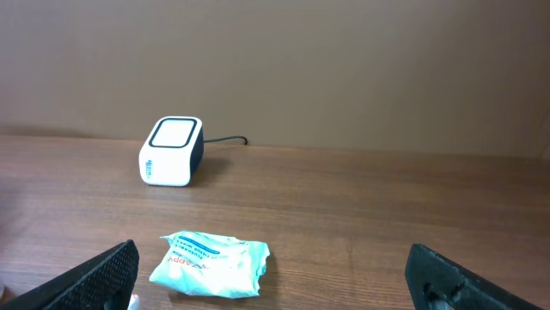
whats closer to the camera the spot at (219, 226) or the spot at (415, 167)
The spot at (219, 226) is nearer the lens.
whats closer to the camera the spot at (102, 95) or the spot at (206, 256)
The spot at (206, 256) is nearer the lens.
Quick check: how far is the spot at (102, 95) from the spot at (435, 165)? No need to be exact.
Around 0.73 m.
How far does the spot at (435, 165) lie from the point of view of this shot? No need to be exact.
Roughly 0.56 m from the viewpoint.
